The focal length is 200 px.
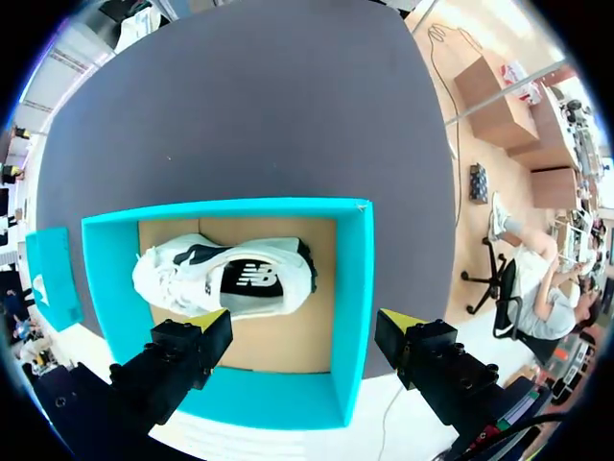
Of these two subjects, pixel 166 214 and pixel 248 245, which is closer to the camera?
pixel 166 214

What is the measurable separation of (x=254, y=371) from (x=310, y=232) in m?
0.278

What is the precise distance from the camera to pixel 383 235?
304mm

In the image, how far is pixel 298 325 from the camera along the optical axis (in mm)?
308

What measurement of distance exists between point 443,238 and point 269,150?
0.337m

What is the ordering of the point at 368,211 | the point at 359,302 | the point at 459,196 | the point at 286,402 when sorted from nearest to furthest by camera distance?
the point at 368,211
the point at 359,302
the point at 286,402
the point at 459,196

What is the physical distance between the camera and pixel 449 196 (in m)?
0.303

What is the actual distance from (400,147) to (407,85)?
0.505 feet

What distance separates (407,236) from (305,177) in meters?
0.190

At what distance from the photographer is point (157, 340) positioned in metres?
0.061

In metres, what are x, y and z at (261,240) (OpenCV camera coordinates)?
(-0.061, 0.007, 0.279)

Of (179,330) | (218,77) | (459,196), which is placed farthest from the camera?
(459,196)

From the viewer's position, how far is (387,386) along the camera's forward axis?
865 millimetres

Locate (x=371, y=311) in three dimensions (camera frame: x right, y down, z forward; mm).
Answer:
(113, 129, 314)

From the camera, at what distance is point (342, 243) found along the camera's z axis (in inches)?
10.52

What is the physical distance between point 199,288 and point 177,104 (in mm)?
348

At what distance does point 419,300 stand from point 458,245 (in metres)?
1.134

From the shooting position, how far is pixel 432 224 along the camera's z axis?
306 millimetres

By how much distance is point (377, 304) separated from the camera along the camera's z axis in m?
0.313

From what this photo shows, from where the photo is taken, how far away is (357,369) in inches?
6.82

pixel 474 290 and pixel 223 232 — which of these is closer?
pixel 223 232

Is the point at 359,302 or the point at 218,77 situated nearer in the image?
the point at 359,302

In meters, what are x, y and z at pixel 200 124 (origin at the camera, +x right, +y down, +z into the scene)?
(-0.180, -0.192, 0.280)
